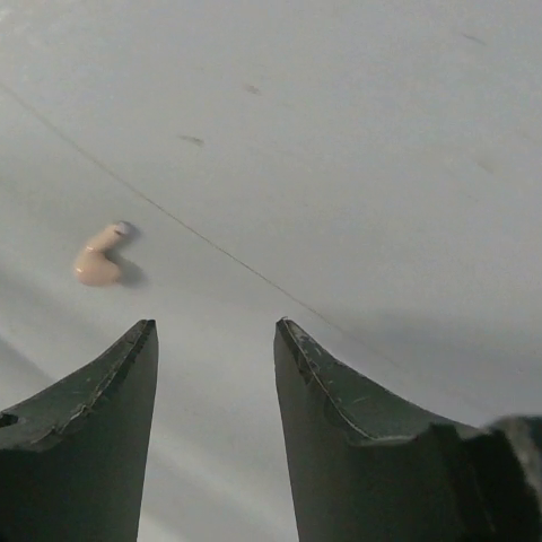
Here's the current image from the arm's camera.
* **the cream-white earbud lateral offset from jaws:** 2.0 inches to the left
* **end effector to the cream-white earbud axial:** 1.9 inches
